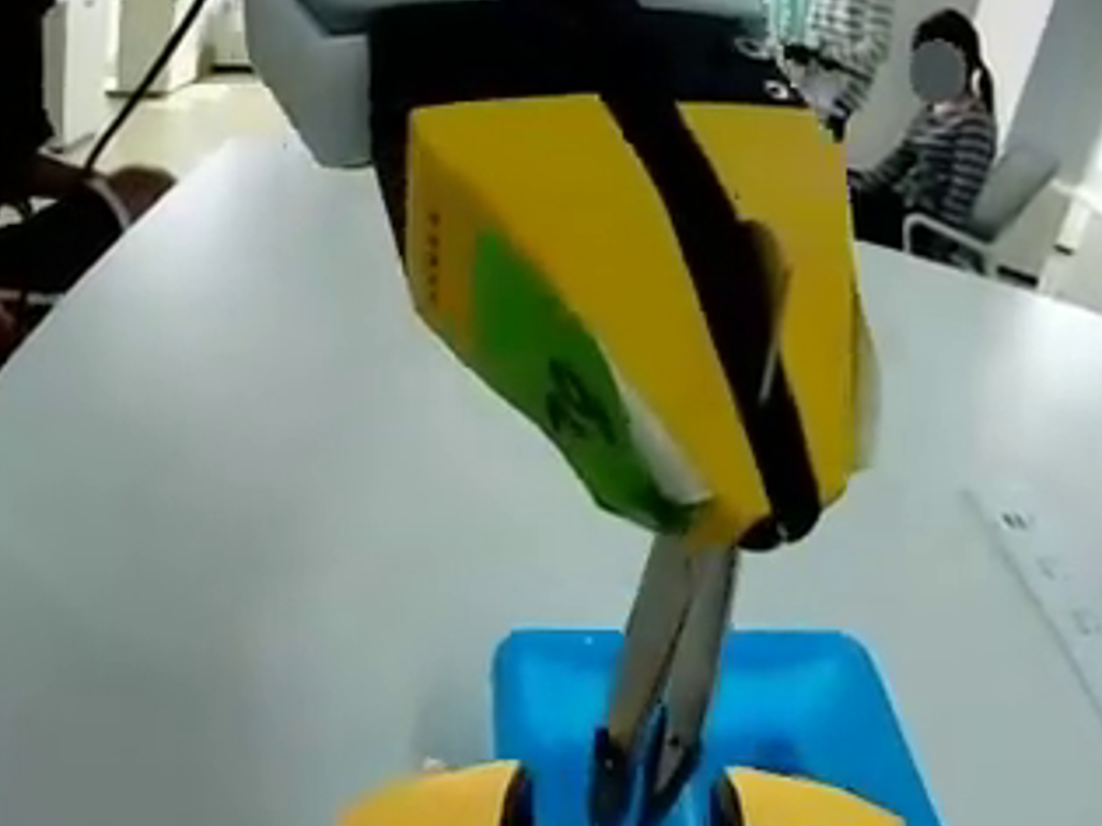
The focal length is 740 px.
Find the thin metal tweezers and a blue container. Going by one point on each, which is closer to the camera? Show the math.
Thin metal tweezers: pixel (680, 614), depth ~ 8.9 cm
Blue container: pixel (781, 712), depth ~ 24.4 cm
Comparison: 8.9 < 24.4
Closer: thin metal tweezers
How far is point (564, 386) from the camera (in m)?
0.067
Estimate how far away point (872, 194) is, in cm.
207.5
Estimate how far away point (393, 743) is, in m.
0.217
